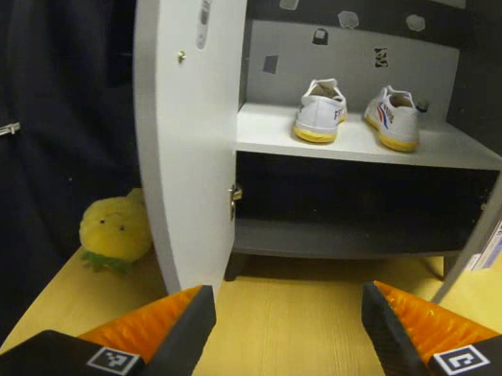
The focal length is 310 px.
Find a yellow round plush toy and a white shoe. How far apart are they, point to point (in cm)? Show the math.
Yellow round plush toy: pixel (114, 231), depth ≈ 49.7 cm
White shoe: pixel (322, 102), depth ≈ 43.6 cm
Gap across the image ≈ 45.6 cm
Depth gap = 49.7 − 43.6 = 6.1 cm
Distance = √(gap across the image² + depth gap²) = √(45.6² + 6.1²) = 46.0 cm
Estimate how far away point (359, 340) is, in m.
0.399
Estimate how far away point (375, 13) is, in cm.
57.5
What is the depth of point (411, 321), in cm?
9.8
